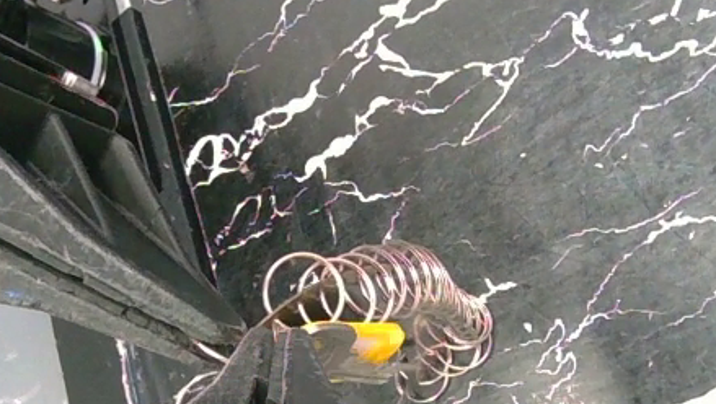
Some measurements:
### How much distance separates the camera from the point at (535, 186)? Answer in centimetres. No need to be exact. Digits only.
28

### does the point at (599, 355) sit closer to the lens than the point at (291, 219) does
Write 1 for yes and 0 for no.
1

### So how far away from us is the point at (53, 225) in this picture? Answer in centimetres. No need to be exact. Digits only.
15

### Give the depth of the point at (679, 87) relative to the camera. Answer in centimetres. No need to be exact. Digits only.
26

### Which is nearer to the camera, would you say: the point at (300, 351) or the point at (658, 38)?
point at (300, 351)

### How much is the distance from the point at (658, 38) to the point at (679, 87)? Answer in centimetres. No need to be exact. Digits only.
2

